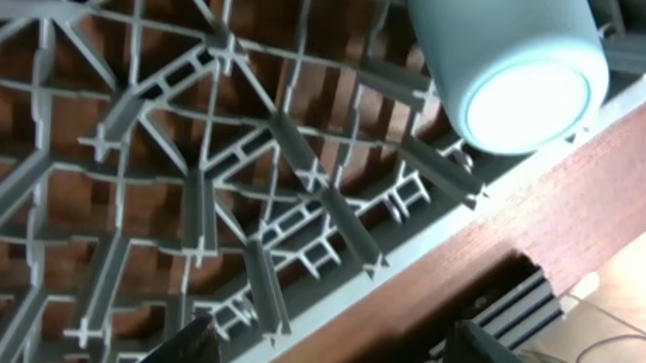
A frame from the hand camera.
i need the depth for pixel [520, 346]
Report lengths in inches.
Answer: 13.8 inches
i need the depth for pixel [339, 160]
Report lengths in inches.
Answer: 10.2 inches
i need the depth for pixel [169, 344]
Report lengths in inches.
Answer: 3.1 inches
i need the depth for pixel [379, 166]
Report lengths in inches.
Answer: 11.0 inches
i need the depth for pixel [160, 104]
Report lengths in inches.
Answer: 8.7 inches
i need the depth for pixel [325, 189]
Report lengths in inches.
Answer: 10.2 inches
